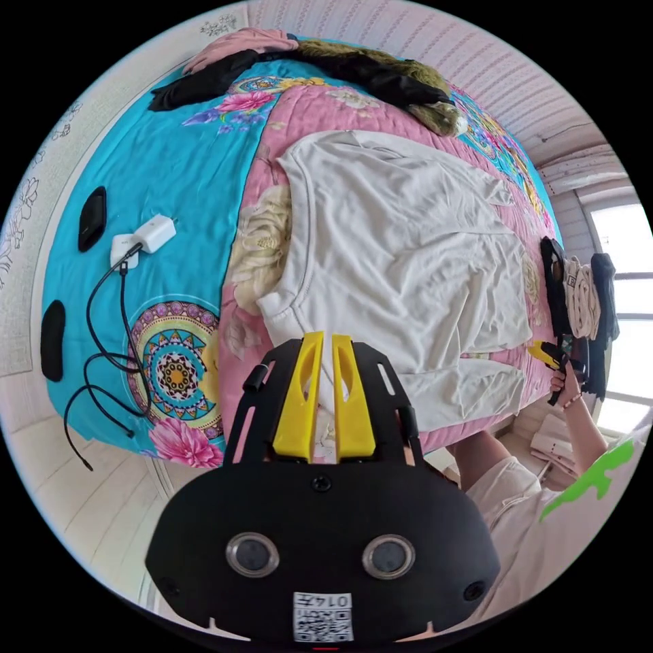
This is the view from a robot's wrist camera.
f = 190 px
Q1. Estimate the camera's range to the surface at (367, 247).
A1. approx. 248 millimetres

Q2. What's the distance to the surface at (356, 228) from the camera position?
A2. approx. 245 millimetres

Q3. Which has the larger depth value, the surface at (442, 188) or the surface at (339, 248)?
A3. the surface at (442, 188)

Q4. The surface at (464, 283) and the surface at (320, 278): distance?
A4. approx. 266 millimetres

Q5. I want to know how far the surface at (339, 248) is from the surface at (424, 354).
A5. approx. 196 millimetres

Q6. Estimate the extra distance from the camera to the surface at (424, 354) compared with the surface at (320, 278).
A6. approx. 38 millimetres

